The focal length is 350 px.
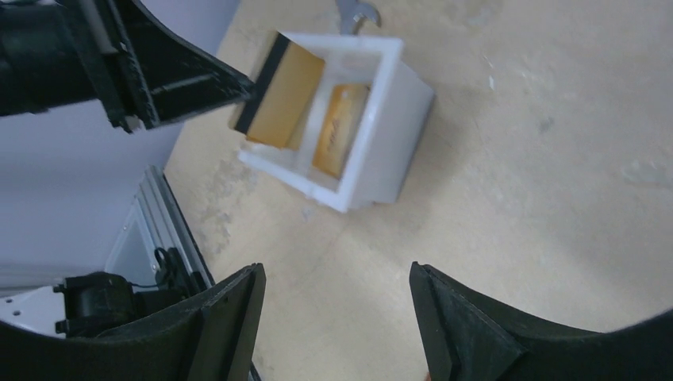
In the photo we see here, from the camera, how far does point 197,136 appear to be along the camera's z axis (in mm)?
551

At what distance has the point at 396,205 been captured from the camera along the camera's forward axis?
11.71 inches

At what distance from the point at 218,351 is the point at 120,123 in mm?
183

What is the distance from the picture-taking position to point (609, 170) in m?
0.205

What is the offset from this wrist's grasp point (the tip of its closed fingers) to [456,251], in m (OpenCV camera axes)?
(0.088, 0.016, 0.111)

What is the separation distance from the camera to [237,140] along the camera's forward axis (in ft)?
1.550

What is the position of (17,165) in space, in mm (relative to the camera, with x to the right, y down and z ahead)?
(-502, -46, 524)

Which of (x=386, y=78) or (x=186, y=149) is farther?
(x=186, y=149)

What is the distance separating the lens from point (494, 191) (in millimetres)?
247

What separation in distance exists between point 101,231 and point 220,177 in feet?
1.233

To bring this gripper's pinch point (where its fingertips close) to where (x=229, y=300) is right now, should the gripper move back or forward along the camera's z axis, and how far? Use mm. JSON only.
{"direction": "back", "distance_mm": 51}

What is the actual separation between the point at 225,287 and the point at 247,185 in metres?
0.357

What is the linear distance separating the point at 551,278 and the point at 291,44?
0.254m

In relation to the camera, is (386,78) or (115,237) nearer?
(386,78)

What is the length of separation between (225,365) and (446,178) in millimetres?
220

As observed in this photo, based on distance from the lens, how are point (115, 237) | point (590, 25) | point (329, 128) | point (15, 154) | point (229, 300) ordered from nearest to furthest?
1. point (229, 300)
2. point (590, 25)
3. point (329, 128)
4. point (15, 154)
5. point (115, 237)

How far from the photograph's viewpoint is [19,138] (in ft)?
1.649

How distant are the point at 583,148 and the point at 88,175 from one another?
0.705 meters

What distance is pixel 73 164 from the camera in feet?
1.862

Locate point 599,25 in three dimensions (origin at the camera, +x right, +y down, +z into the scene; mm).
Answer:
(165, -109, 218)

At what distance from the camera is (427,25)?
301 mm

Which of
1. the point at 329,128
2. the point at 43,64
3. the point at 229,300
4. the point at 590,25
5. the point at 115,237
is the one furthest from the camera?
the point at 115,237

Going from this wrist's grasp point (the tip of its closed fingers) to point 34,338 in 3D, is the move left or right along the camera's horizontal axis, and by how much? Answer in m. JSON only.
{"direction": "left", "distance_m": 0.034}

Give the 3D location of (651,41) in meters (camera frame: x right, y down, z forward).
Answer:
(0.182, -0.091, 0.201)

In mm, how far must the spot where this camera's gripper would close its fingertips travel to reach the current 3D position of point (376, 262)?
162

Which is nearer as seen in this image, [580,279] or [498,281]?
[580,279]

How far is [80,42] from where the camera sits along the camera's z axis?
18.7cm
